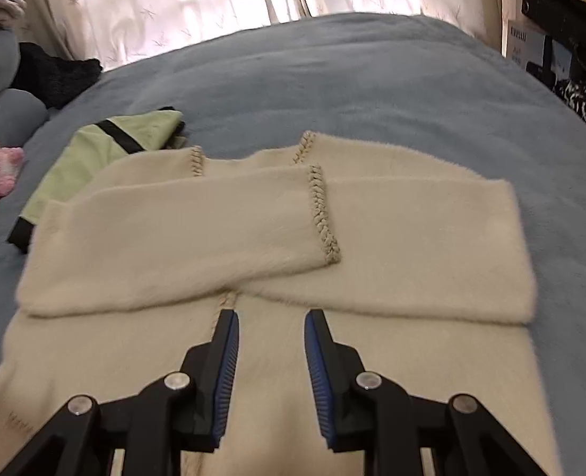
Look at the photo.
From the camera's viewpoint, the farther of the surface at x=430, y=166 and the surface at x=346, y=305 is the surface at x=430, y=166.
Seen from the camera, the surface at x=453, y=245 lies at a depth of 28cm.
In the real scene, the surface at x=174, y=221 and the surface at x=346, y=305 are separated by 22cm, point to point.
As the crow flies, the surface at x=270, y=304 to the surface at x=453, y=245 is 18cm.
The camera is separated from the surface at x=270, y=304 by 28cm.
